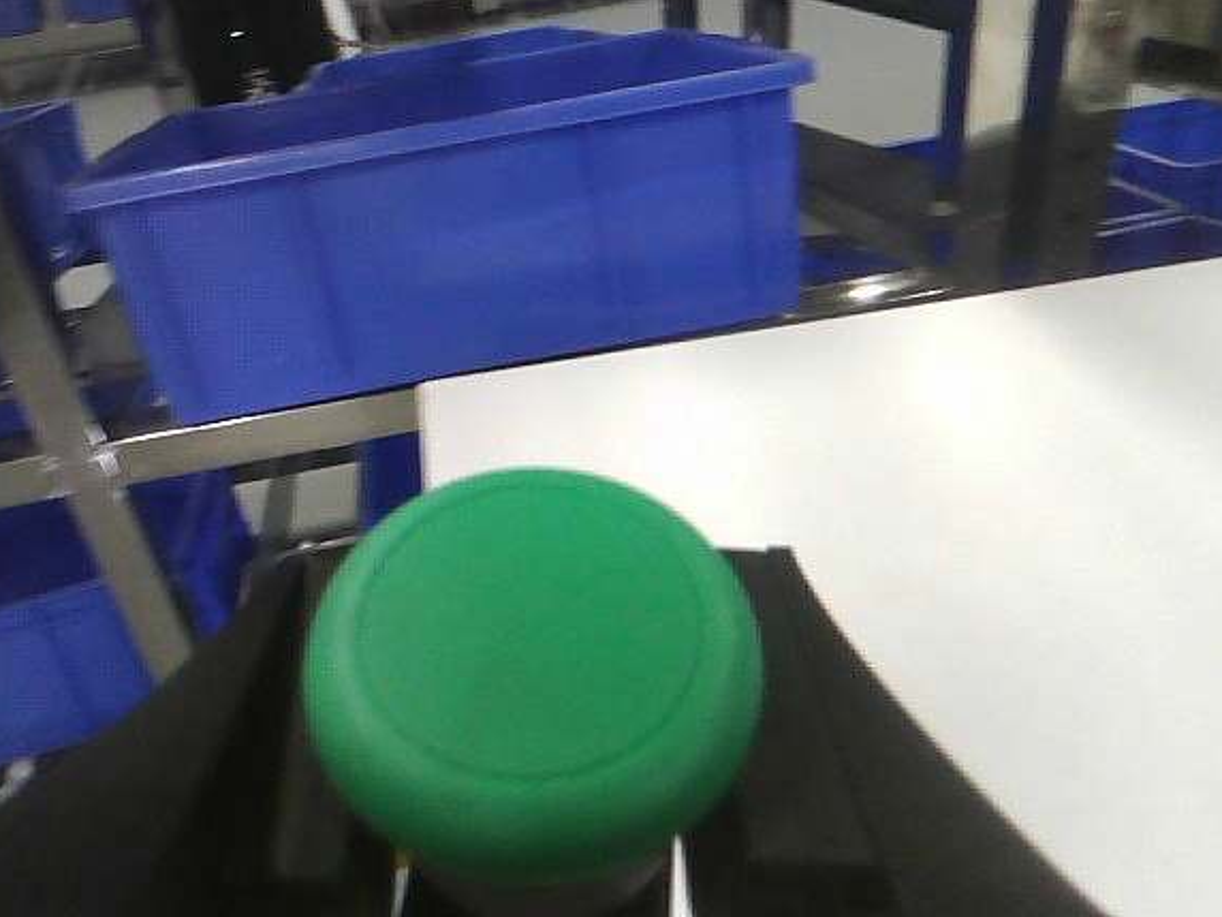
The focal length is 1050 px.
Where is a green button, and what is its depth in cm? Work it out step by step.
Location: (530, 659)
Edge pixels: (360, 541), (700, 821)
Span in pixels = √((700 − 360)² + (821 − 541)²) = 440 px
Actual span ≈ 3.5 cm
Depth = focal length × actual span / span in pixels = 1050 × 3.5 / 440 = 8.4 cm
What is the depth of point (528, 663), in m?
0.08
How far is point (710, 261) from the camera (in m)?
0.71
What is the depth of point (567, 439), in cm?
57.1
